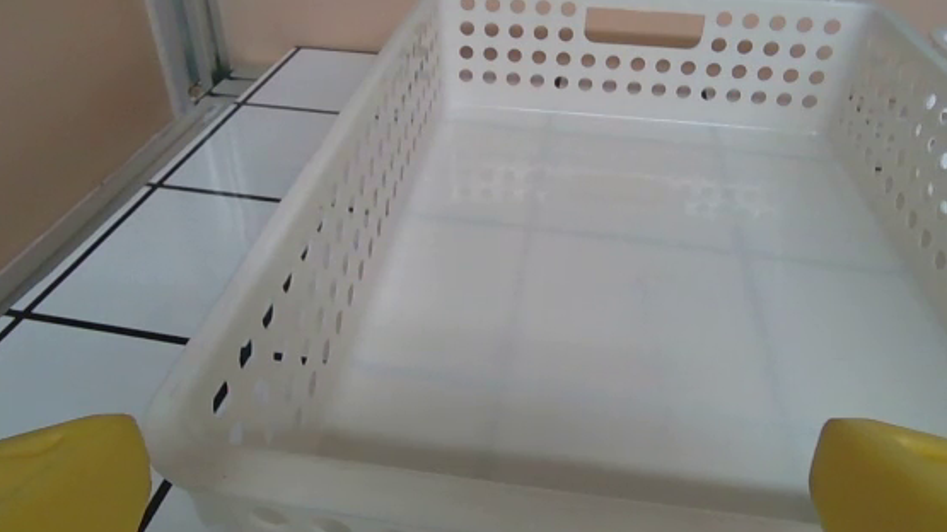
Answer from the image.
Relative to the camera, the white basket @ (528, 358) sits at a depth of 258 millimetres.
The lateral correction needed for the white basket @ (528, 358) is to the right.
